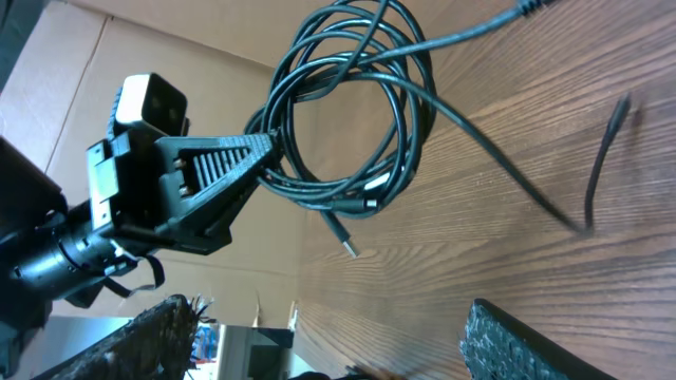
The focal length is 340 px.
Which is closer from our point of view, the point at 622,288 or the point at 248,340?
the point at 622,288

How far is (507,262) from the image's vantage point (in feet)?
1.156

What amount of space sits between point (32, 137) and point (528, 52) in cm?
110.2

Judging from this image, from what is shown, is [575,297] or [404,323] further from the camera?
[404,323]

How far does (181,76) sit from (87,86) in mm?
247

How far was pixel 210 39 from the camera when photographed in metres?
0.996

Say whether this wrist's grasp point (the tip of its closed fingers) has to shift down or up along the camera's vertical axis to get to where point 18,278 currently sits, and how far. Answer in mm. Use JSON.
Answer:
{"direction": "down", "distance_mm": 25}

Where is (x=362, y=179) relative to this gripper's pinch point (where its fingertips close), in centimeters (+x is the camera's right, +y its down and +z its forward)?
(1.5, -3.9, 9.5)

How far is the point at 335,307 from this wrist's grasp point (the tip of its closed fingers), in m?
0.669

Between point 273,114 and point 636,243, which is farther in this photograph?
point 636,243

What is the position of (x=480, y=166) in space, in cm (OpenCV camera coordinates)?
(17.5, -2.6, 41.3)

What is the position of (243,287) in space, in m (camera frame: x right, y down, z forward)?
(-0.255, 0.277, 0.952)

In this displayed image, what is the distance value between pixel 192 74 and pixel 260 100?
8.54 inches

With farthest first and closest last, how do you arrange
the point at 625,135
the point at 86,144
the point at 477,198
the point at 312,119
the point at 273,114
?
the point at 312,119, the point at 86,144, the point at 477,198, the point at 625,135, the point at 273,114

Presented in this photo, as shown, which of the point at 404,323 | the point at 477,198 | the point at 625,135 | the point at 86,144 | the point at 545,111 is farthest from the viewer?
the point at 86,144

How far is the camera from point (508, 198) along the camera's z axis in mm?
366

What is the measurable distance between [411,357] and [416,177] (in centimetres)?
25.8

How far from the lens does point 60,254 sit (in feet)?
0.732

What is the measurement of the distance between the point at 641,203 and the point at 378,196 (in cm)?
21.6

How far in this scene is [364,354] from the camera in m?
0.582

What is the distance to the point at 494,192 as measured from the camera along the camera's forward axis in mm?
385

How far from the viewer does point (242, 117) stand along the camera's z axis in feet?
3.548

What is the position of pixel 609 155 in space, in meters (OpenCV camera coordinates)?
(0.226, -0.027, 0.279)

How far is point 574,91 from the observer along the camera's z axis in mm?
318

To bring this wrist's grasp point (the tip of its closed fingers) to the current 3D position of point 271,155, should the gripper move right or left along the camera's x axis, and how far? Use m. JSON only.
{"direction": "left", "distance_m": 0.040}

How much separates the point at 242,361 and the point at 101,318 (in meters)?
2.883

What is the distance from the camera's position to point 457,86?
480 millimetres
